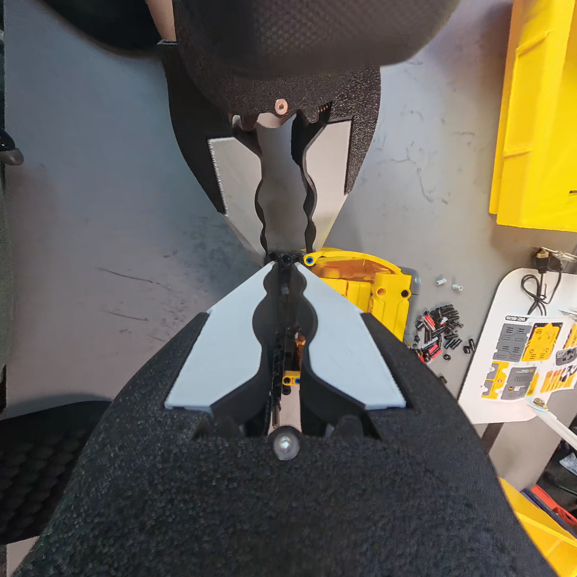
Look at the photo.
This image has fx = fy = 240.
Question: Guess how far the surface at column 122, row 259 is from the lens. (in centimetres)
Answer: 20.7cm.

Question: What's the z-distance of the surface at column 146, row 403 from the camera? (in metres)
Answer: 0.063m.

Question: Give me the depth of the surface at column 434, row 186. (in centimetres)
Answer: 24.6cm.

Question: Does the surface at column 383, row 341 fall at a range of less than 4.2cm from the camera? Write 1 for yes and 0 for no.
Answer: 0

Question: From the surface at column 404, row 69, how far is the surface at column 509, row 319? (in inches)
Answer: 12.1in.

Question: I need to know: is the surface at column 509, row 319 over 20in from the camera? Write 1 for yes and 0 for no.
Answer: 0

